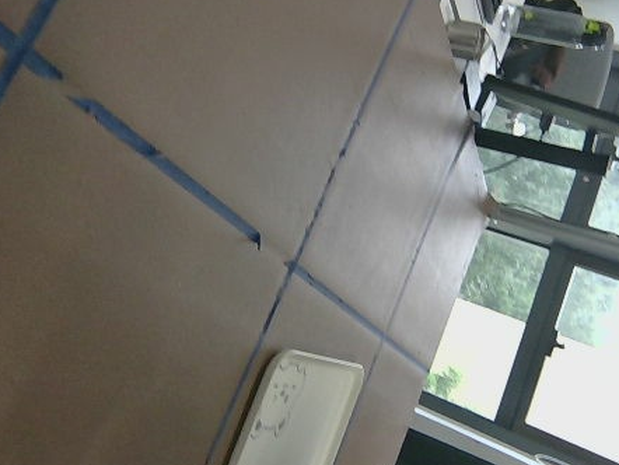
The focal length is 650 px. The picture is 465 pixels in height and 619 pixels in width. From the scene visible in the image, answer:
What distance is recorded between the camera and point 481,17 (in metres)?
1.325

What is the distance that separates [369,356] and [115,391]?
0.575 metres

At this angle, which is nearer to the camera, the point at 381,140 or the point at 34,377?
the point at 34,377

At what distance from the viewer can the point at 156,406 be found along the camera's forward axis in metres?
0.560

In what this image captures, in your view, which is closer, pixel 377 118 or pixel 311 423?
pixel 377 118

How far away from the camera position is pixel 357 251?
852mm

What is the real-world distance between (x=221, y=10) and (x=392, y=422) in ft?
3.236

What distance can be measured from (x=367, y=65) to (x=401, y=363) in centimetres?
65.7

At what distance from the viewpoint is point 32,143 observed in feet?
1.232

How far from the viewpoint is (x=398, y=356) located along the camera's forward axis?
117.0 centimetres

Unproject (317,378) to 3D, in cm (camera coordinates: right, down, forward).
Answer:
(1.0, 18.9, 85.1)

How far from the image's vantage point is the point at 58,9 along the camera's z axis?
1.188 ft

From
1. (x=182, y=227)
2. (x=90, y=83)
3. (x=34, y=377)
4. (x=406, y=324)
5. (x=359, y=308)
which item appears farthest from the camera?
(x=406, y=324)

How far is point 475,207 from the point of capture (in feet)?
4.441

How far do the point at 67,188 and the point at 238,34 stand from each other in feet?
0.604

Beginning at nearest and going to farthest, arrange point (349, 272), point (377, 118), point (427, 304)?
point (377, 118), point (349, 272), point (427, 304)

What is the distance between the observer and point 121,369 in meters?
0.505

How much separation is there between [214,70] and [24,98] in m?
0.163

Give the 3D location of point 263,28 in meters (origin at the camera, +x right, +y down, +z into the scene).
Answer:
(-0.037, -0.166, 0.528)

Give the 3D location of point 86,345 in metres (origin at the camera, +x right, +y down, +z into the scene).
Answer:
(-0.154, 0.078, 0.465)

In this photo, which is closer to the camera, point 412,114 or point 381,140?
point 381,140

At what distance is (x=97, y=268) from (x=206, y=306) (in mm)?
146

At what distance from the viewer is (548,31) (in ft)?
4.782
